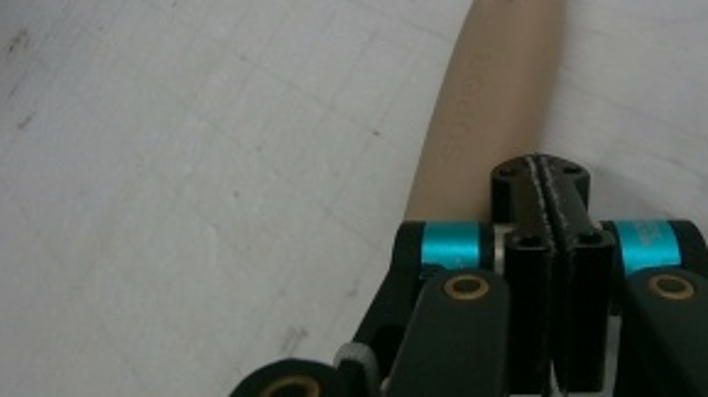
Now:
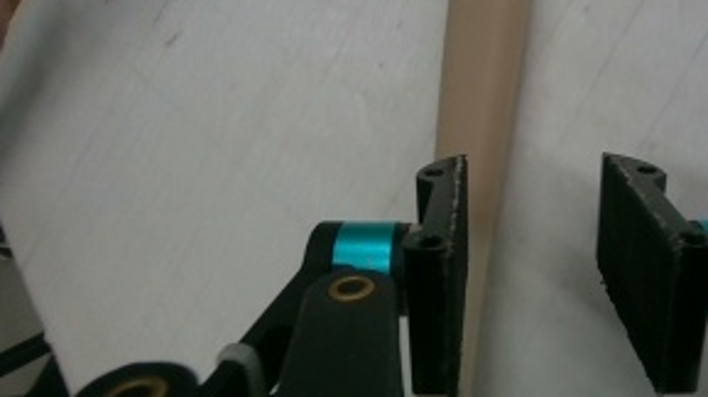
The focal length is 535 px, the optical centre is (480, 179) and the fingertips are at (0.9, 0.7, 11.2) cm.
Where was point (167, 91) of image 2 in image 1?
[15, 185]
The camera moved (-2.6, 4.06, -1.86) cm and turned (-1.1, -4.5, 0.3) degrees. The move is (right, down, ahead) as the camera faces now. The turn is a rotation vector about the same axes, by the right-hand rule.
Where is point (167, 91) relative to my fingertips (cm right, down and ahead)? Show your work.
Match in image 1: (15, 185)
Lens distortion: small
Without the rotation = (15, 185) rotated by (1.1, 4.5, -0.3) degrees = (84, 177)
Disparity in y = 177 - 91 = 86 px
Pixels from centre = 177 - 179 = -2 px
Depth = (focal length · move down - pixels from centre · move ahead) / disparity = (535 · 4.06 - (-2) · (-1.86)) / 86 = (2172.1 - 3.72) / 86 = 2168.38 / 86 = 25.2 cm
Right of the camera ≈ -14.9 cm
Down from the camera ≈ -4.2 cm
From the fingertips = (right, down, depth) - fingertips = (-14.9, -4.2, 25.2) - (0.9, 0.7, 11.2) = (-15.8, -4.9, 14.0) cm
Would closing now pinch that exact spot? no
